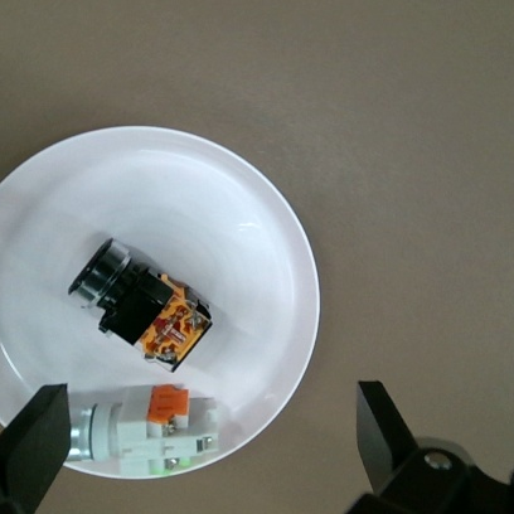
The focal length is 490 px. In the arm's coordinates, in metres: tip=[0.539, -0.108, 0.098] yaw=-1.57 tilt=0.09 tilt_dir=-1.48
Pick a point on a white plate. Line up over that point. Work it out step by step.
White plate: at (159, 189)
Where the gripper would land: (207, 317)
Gap right in the picture ≈ -0.023 m
Gap up in the picture ≈ 0.062 m
Picture right, in the arm's axes = (cos(yaw), sin(yaw)) = (cos(-1.57), sin(-1.57)) = (0.001, -1.000)
Picture up, in the arm's axes = (-sin(yaw), cos(yaw)) = (1.000, 0.001)
Move = gap right × picture right + gap up × picture up = -0.023 × (0.001, -1.000) + 0.062 × (1.000, 0.001) = (0.062, 0.023) m
Goal = tip + move = (0.539, -0.108) + (0.062, 0.023) = (0.601, -0.085) m
Length of the move = √(0.062² + 0.023²) = 0.066 m
Lined up before the move (within 0.02 m)? 0.066 ≥ 0.02, so no
